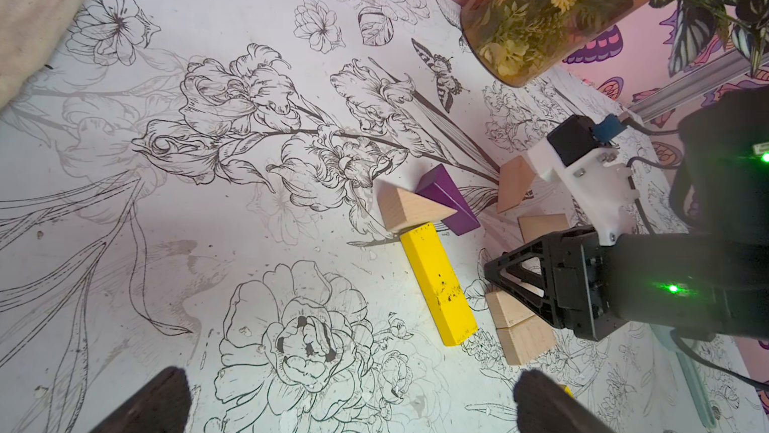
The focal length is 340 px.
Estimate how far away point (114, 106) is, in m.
0.217
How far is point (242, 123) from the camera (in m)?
0.257
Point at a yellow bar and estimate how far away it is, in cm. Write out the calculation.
Position in the image: (438, 283)
Edge pixels: (422, 292), (457, 278)
Apparent size = √((457 − 422)² + (292 − 278)²) = 38 px
Physical size ≈ 3.3 cm
Distance = focal length × physical size / apparent size = 340 × 3.3 / 38 = 29.5 cm
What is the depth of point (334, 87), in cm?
31.9
